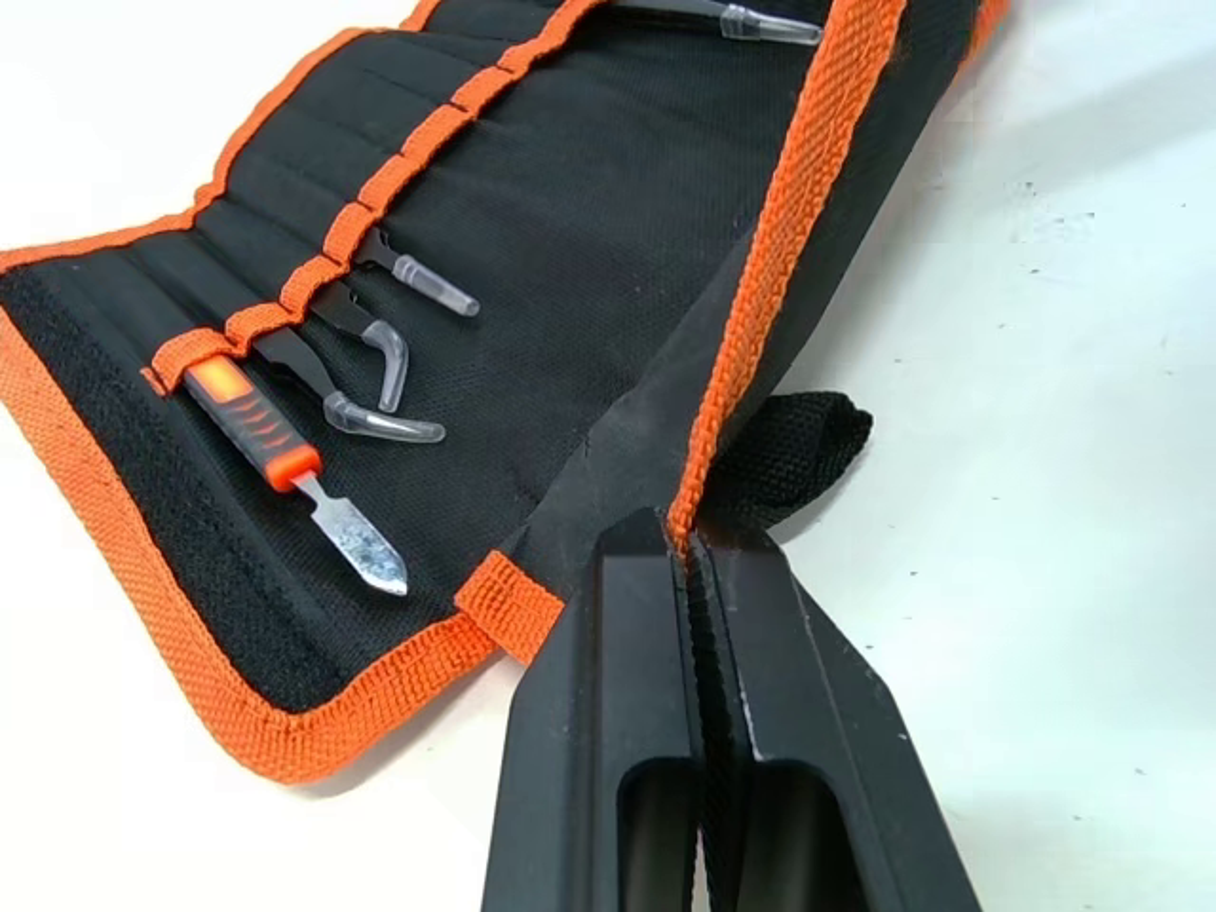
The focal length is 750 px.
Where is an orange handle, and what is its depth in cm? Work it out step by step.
Pixel: (247, 417)
Edge pixels: (232, 440), (273, 403)
Apparent size = √((273 - 232)² + (440 - 403)²) = 55 px
True size ≈ 1.1 cm
Distance = focal length · true size / apparent size = 750 · 1.1 / 55 = 15.0 cm
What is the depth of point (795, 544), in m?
0.111
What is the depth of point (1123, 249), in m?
0.119
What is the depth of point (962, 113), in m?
0.143
